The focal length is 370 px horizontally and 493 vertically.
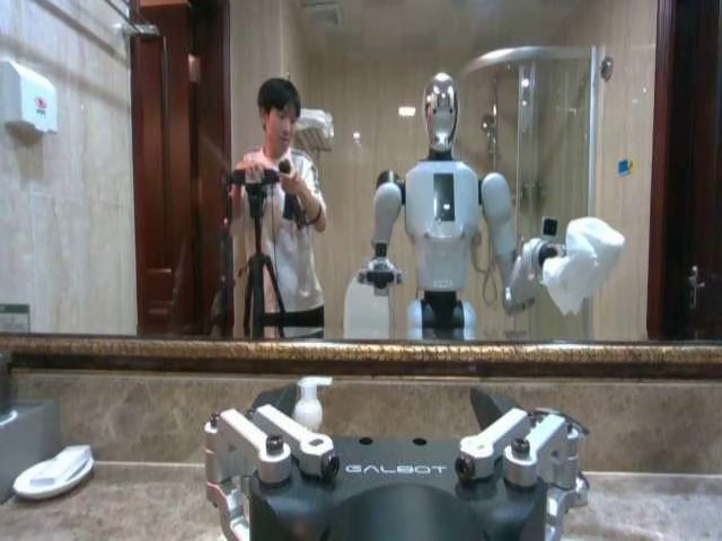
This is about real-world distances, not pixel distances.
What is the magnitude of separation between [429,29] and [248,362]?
255.2 cm

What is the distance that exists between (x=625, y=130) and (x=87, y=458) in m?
2.425

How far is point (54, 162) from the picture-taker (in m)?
0.941

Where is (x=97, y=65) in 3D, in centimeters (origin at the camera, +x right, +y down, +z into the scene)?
(-80.2, -47.1, 108.6)

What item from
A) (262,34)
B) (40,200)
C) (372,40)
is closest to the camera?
(40,200)

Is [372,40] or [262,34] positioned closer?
[262,34]

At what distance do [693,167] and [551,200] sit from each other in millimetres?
952

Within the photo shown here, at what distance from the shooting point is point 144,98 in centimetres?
188.8

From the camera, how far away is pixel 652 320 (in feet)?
5.616

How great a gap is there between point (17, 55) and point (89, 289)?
45.6 centimetres

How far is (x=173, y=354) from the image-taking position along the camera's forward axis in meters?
0.641

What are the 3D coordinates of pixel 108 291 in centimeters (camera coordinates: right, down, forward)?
(-78.5, 3.7, 110.9)

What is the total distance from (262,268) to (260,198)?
0.225 metres

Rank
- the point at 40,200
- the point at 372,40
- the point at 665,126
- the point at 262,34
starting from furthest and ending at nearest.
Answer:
the point at 372,40, the point at 262,34, the point at 665,126, the point at 40,200

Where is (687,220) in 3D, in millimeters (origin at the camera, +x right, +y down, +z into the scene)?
(1436, -183, 1606)

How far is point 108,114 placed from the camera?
1.117 metres

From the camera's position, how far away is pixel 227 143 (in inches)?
75.41

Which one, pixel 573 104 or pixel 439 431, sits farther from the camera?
pixel 573 104

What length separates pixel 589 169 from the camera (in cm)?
220.8

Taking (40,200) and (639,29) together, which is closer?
(40,200)

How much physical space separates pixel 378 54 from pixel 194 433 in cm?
265.9

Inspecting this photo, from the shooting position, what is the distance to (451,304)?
1247 millimetres

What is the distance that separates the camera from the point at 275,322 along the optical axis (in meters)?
1.598
